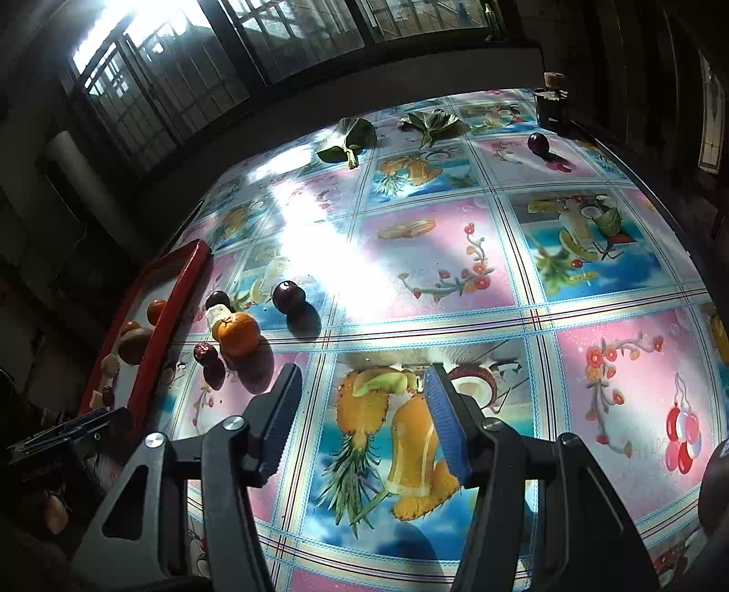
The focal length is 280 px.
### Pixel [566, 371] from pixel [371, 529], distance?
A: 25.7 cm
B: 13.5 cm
B

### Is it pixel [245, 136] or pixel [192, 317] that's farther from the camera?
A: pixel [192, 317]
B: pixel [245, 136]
B

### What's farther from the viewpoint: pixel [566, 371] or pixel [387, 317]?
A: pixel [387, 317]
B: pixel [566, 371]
A

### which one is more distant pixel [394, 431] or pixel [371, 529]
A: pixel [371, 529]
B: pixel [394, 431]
B

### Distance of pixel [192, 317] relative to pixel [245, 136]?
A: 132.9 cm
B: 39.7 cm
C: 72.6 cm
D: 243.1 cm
A

